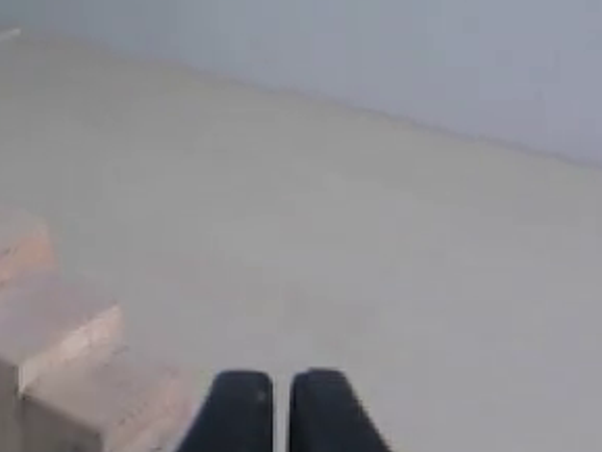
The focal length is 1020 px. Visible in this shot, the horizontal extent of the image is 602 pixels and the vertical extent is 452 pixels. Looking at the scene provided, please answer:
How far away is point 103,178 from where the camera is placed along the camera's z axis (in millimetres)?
707

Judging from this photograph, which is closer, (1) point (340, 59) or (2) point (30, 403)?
(2) point (30, 403)

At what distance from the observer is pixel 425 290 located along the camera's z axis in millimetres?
573

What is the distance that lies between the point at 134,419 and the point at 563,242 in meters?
0.309

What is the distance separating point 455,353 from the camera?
523 mm

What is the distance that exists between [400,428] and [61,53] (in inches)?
23.31

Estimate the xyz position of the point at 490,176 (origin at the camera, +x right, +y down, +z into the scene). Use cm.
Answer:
(12.8, -3.4, 69.8)

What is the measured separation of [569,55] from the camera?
0.701m

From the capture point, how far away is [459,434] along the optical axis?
0.468m

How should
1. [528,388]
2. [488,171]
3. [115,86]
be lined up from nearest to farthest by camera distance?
1. [528,388]
2. [488,171]
3. [115,86]

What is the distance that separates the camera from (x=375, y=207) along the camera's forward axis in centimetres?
66.1

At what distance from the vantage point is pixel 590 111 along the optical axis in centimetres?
71.1

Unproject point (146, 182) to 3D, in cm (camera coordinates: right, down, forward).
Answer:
(-10.6, -3.0, 70.0)

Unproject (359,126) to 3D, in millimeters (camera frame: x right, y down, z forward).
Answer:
(45, -77, 783)

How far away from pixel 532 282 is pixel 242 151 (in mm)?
251

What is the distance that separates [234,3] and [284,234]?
289mm

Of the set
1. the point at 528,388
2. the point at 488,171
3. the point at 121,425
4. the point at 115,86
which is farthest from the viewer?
the point at 115,86

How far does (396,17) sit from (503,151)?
12.8 cm

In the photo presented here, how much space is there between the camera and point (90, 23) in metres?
0.953

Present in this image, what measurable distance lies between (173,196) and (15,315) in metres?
0.240

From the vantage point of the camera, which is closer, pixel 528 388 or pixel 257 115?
pixel 528 388

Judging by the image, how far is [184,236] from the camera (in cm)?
63.2

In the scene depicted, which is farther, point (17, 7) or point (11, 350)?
point (17, 7)
